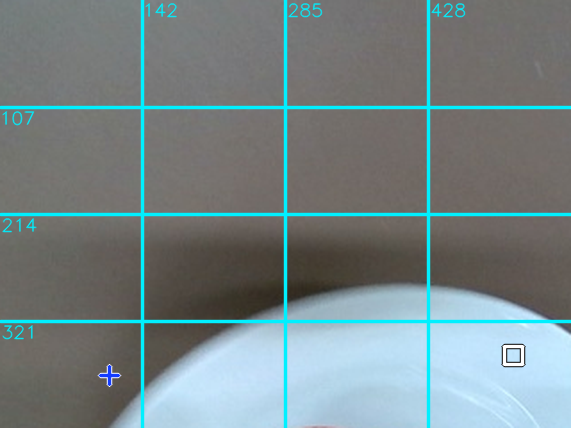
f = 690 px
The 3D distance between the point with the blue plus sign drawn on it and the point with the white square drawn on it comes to 14.6cm.
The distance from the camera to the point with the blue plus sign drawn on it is 24.9cm.
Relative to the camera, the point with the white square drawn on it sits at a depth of 24.4cm.
